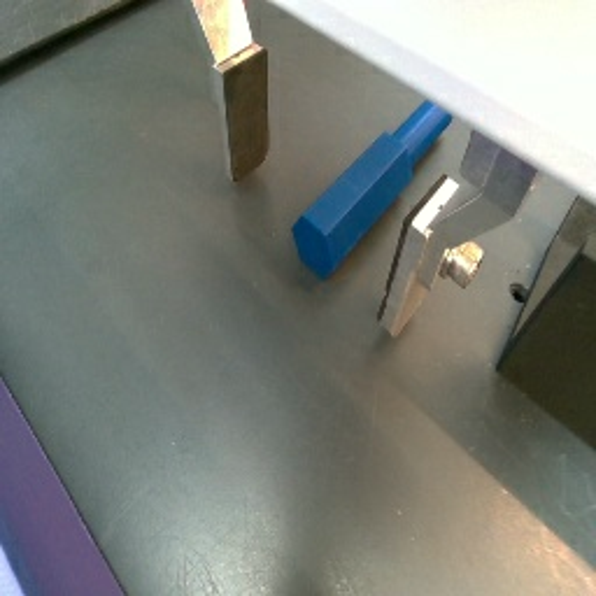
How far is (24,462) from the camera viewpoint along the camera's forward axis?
0.090 meters

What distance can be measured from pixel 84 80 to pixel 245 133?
4.58 inches

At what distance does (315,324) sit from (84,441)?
8.4cm

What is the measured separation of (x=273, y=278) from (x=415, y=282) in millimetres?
56

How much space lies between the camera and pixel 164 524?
10.8 centimetres

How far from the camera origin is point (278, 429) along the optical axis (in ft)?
0.398

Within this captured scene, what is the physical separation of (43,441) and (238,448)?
0.064 m

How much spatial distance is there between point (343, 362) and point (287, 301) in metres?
0.029

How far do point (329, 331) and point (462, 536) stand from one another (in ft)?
0.212

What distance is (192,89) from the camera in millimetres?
208

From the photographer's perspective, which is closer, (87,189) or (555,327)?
(555,327)

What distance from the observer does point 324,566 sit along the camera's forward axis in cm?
10.4

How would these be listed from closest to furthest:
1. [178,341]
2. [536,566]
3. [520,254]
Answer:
[536,566]
[178,341]
[520,254]

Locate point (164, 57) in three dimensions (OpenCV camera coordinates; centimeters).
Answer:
(-7.8, -11.3, 22.3)

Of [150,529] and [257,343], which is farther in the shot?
[257,343]

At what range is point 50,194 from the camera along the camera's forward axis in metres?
0.169

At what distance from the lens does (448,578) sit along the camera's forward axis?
103mm

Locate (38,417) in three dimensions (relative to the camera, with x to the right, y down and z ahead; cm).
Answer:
(-8.5, 3.0, 12.2)

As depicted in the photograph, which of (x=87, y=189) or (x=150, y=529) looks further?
(x=87, y=189)

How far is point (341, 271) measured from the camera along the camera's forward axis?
151 millimetres

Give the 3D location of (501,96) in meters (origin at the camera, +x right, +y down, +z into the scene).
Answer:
(0.036, -0.026, 0.061)

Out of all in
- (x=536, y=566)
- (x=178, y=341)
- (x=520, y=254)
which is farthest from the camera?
(x=520, y=254)

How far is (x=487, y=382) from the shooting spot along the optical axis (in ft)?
0.426
